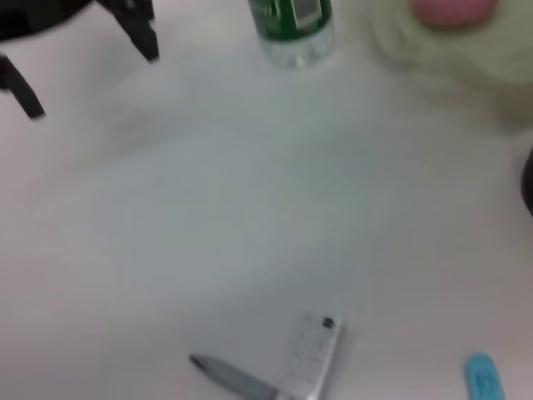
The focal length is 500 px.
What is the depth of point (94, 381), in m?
0.291
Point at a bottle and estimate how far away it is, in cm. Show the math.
Position in the image: (295, 28)
Opposite edges: (258, 34), (332, 34)
Size in the image = 332 - 258 = 74 px
Physical size ≈ 5.6 cm
Depth = focal length * physical size / size in the image = 500 * 5.6 / 74 = 37.8 cm
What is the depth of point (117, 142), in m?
0.390
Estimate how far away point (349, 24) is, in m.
0.407
